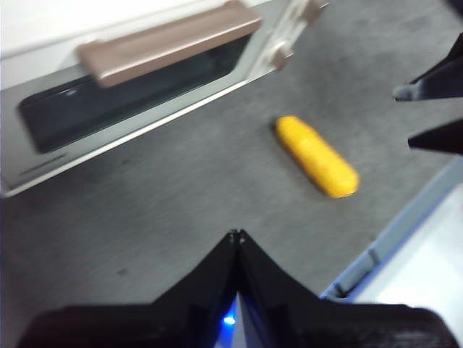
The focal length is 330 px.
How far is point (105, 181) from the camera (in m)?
0.360
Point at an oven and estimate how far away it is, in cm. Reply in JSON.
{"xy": [97, 72], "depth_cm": 19.0}
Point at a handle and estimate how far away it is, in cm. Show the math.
Position in the image: (121, 59)
Edge pixels: (165, 24), (176, 62)
Span in pixels = sqrt((176 - 165)^2 + (62 - 24)^2) = 40 px
True span: about 2.6 cm
Distance from the camera = focal length * true span / span in pixels = 330 * 2.6 / 40 = 21.4 cm
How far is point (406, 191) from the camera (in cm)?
49.9
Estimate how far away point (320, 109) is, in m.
0.507
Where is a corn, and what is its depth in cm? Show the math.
Position in the image: (323, 164)
Edge pixels: (278, 119), (352, 193)
Span in pixels = sqrt((352 - 278)^2 + (193 - 119)^2) = 105 px
True span: about 13.8 cm
Distance from the camera = focal length * true span / span in pixels = 330 * 13.8 / 105 = 43.4 cm
